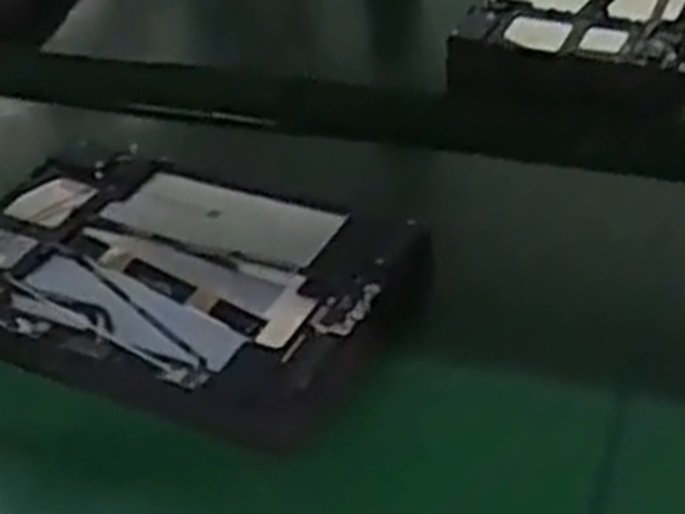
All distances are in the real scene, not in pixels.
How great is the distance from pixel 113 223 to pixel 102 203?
22 millimetres

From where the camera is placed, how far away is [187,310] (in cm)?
57.3

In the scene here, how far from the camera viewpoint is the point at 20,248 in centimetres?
62.4

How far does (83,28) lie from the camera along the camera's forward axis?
192.8cm

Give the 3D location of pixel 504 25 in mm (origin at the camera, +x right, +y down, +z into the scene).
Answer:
(110, -157, 772)

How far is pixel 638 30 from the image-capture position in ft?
2.46

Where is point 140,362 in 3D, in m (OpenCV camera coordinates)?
(-0.095, 0.050, 0.546)

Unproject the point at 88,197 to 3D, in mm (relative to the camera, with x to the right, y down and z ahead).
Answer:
(-143, -33, 657)

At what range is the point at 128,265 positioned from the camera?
0.61 metres

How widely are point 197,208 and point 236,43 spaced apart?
41.45 inches

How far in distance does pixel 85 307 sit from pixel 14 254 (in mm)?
66

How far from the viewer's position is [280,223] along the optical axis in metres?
0.62

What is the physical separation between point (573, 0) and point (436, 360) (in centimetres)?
36.1

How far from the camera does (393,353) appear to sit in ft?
1.74

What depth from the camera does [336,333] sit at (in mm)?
543

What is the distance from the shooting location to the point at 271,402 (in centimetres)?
51.9
